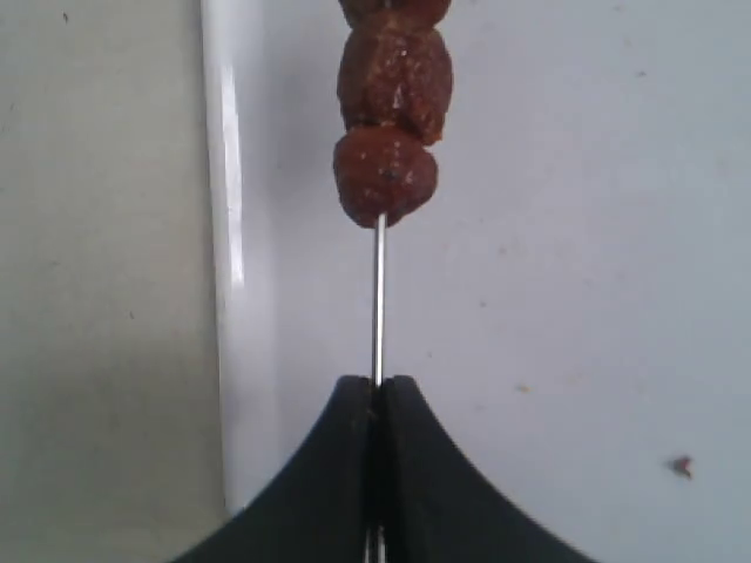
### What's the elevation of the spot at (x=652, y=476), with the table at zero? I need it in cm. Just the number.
0.0

